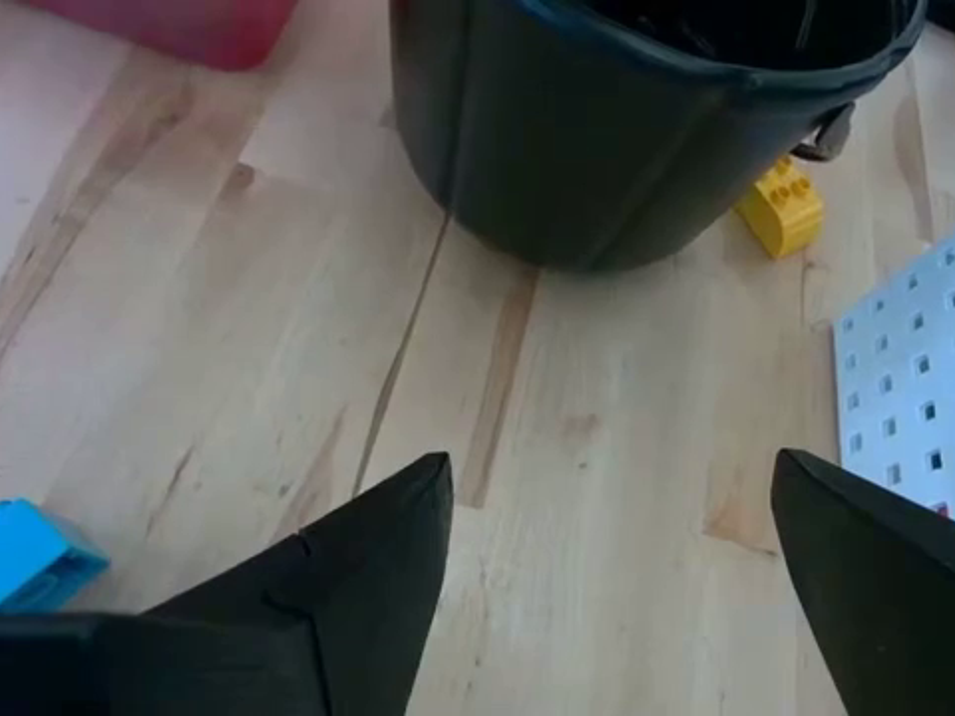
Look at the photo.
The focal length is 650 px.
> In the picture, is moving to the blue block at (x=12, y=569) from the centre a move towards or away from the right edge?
away from
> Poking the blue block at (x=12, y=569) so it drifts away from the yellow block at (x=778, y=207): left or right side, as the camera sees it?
right
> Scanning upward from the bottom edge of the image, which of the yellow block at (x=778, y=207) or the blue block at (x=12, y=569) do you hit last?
the yellow block
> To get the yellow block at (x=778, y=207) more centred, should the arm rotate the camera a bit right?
yes
